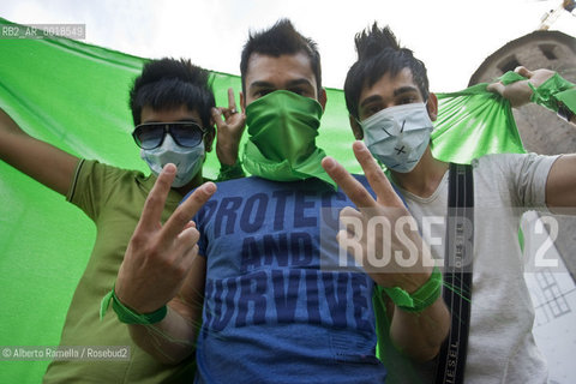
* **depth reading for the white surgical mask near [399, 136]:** 96.0 centimetres
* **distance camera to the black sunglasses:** 99.2 centimetres
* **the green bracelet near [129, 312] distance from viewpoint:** 63.8 centimetres
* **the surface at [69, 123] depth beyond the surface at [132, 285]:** 61.2 centimetres
